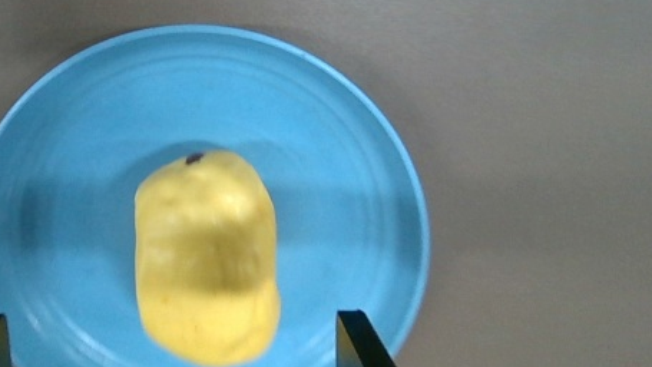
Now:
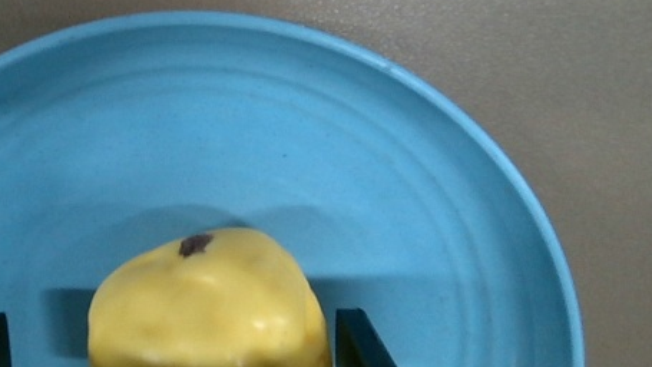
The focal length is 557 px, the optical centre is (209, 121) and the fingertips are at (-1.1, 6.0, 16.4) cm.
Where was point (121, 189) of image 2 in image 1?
[150, 131]
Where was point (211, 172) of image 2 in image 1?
[206, 120]
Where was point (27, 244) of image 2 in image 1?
[93, 166]
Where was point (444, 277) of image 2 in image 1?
[354, 185]
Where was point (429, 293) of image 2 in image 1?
[344, 194]
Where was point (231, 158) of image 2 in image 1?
[218, 111]
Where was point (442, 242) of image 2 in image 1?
[350, 163]
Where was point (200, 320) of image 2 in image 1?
[196, 195]
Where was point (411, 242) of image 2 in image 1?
[332, 163]
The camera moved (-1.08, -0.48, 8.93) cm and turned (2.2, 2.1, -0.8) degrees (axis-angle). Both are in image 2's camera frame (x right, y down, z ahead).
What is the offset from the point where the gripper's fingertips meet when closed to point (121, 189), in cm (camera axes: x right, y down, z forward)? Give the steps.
In image 1: (150, 131)
Lens distortion: small
Without the rotation = (150, 131) rotated by (-2.2, -2.1, 0.8) degrees = (129, 152)
Disparity in y = 152 - 189 = -37 px
Pixels from centre = 152 - 121 = 31 px
Depth = (focal length * move down - pixels from centre * move ahead) / disparity = (557 * (-0.48) - 31 * 8.93) / (-37) = (-267.36 - 276.83) / (-37) = -544.19 / (-37) = 14.7 cm
Right of the camera = (x - centre x) * depth / focal length = (121 - 209) * 14.7 / 557 = -2.3 cm
Down from the camera = (y - centre y) * depth / focal length = (189 - 121) * 14.7 / 557 = 1.8 cm
Offset = (right, down, depth) - fingertips = (-2.3, 1.8, 14.7) - (-1.1, 6.0, 16.4) = (-1.2, -4.2, -1.7) cm
Between the fingers? no
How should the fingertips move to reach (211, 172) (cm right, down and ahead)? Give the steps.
In image 1: (206, 120)
Lens distortion: small
Without the rotation = (206, 120) rotated by (-2.2, -2.1, 0.8) degrees = (185, 141)
Disparity in y = 141 - 172 = -31 px
Pixels from centre = 141 - 121 = 20 px
Depth = (focal length * move down - pixels from centre * move ahead) / disparity = (557 * (-0.48) - 20 * 8.93) / (-31) = (-267.36 - 178.6) / (-31) = -445.96 / (-31) = 14.4 cm
Right of the camera = (x - centre x) * depth / focal length = (211 - 209) * 14.4 / 557 = 0.1 cm
Down from the camera = (y - centre y) * depth / focal length = (172 - 121) * 14.4 / 557 = 1.3 cm
Offset = (right, down, depth) - fingertips = (0.1, 1.3, 14.4) - (-1.1, 6.0, 16.4) = (1.2, -4.7, -2.0) cm
Between the fingers? no
